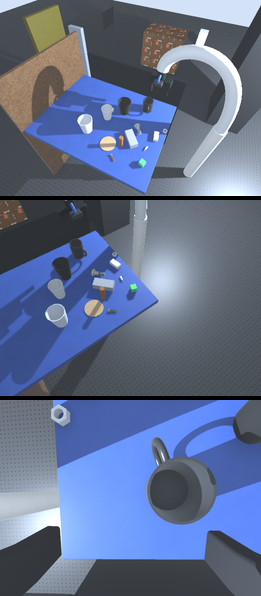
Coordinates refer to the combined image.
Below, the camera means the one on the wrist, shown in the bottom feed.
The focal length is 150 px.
[INFO] camera range to the mug at <180, 487>: 24.4 cm
[INFO] the nut at <57, 412> to the mug at <180, 487> straight line: 23.9 cm
[INFO] dist pixel <242, 520> to pixel <229, 419>: 16.4 cm
